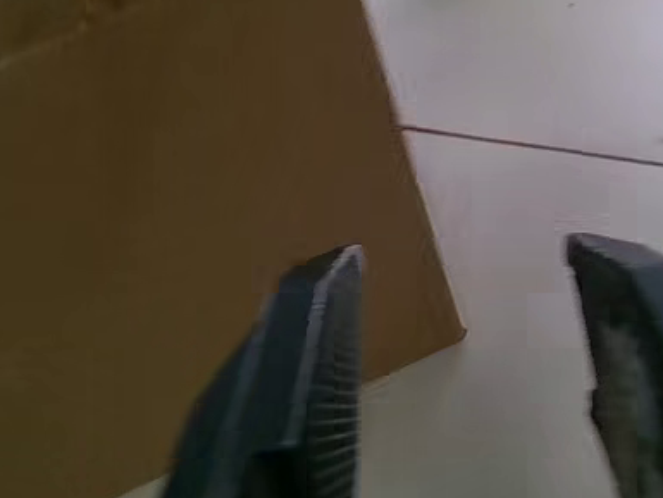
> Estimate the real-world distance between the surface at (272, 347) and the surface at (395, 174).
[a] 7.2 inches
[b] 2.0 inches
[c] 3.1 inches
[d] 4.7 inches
[d]
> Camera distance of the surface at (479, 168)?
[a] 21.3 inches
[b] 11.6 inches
[b]
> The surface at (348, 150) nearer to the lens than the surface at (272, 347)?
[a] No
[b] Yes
[a]
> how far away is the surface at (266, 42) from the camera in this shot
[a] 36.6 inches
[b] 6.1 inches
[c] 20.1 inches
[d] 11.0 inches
[b]
